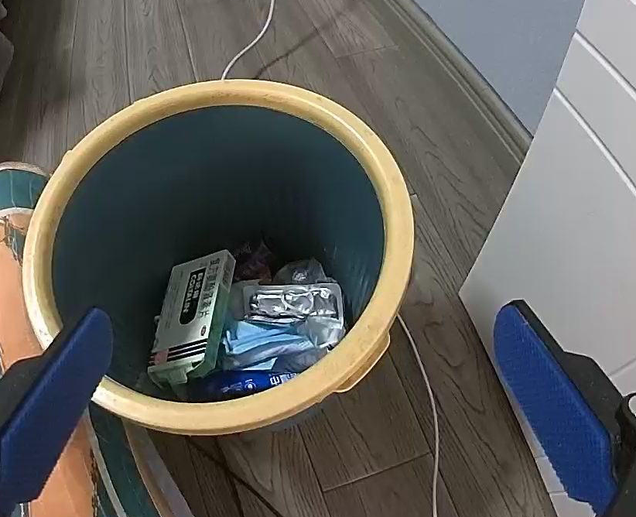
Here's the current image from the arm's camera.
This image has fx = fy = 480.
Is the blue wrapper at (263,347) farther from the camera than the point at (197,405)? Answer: yes
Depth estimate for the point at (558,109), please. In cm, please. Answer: approx. 26.7 cm
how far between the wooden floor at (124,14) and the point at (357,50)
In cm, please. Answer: approx. 53.0 cm
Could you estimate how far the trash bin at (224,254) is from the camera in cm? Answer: approx. 45.8 cm
